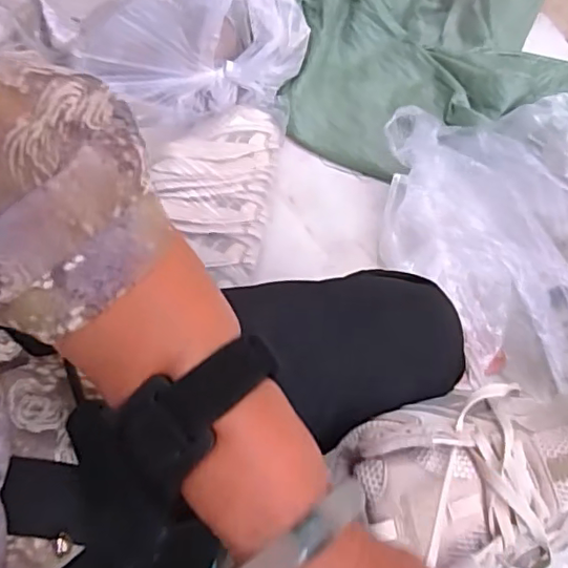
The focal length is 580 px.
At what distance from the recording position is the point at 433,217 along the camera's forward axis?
0.718 meters

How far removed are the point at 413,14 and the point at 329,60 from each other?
202mm

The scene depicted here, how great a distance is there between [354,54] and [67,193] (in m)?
0.957

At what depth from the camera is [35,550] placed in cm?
27.8

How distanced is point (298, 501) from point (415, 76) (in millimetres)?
950

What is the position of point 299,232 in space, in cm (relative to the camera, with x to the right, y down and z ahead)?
(2.6, -8.3, 91.2)

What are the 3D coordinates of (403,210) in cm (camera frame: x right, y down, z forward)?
(15.8, -9.8, 74.9)

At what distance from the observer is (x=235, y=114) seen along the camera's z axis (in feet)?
2.827

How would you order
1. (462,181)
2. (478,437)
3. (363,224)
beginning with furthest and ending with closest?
(363,224) > (462,181) > (478,437)

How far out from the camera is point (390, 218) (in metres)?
0.750

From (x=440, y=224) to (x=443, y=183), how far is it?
0.126m

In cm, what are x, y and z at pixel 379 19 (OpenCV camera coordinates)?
(18.4, -51.2, 106.0)

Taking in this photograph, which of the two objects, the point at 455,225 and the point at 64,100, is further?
the point at 455,225

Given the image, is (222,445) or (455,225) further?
(455,225)

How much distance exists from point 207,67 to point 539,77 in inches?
23.01

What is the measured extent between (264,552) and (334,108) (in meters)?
0.891

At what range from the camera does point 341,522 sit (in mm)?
238

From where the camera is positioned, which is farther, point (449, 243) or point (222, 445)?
point (449, 243)

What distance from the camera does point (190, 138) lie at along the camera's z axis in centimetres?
82.8

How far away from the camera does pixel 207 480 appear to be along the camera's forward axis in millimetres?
235

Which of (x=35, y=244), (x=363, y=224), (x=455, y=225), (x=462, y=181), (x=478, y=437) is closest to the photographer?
(x=35, y=244)

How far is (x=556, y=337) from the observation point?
71.9 centimetres

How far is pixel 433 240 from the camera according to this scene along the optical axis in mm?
709
